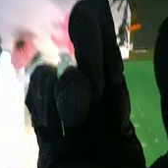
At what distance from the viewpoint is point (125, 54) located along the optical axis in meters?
0.302

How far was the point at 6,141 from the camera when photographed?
2.683 meters

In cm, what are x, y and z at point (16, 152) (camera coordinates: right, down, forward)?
(-153.5, 87.8, 261.8)

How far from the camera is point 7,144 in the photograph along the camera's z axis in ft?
8.778

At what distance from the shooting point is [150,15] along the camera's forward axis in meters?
0.129

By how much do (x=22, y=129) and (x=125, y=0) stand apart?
293.3cm

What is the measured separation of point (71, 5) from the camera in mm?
128

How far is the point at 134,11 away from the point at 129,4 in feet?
0.049

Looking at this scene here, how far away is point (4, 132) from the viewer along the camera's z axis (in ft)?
8.856

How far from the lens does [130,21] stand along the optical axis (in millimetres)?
142

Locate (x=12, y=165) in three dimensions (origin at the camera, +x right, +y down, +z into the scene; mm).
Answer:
(-1632, 1046, 2639)

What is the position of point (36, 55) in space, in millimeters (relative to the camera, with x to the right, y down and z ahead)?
(-125, -43, 301)

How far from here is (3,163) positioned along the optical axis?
2696 millimetres

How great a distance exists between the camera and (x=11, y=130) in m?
2.654
